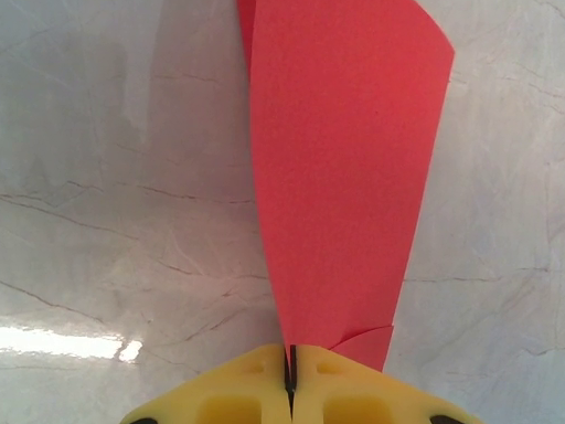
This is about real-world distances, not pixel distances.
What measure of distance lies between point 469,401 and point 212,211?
176mm

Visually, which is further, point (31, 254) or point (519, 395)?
point (519, 395)

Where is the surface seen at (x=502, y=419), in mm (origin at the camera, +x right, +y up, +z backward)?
(123, -116, -240)

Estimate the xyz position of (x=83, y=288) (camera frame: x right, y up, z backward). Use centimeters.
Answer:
(-5.7, -2.2, -12.4)

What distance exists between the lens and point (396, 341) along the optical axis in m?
0.19

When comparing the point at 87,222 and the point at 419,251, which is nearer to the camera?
the point at 87,222

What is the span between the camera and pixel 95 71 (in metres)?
0.11

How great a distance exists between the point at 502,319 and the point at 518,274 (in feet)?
0.08

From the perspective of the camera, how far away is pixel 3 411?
0.12 metres

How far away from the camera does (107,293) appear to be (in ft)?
0.42

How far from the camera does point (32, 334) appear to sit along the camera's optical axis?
0.12 m

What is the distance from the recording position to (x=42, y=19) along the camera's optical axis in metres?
0.10

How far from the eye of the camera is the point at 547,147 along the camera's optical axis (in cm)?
19.6

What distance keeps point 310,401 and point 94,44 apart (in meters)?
0.10

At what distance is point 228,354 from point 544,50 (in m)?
0.18

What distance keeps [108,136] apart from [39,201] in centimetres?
2.5

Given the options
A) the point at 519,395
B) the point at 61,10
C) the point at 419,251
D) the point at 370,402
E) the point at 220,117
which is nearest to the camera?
the point at 370,402

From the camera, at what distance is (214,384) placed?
73mm

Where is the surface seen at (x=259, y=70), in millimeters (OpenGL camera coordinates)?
(-7, 42, -126)

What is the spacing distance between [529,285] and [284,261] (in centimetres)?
14.5

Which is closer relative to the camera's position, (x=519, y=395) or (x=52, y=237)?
(x=52, y=237)

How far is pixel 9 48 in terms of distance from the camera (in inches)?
4.01

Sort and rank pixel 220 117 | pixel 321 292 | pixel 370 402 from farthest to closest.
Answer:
pixel 321 292 > pixel 220 117 > pixel 370 402
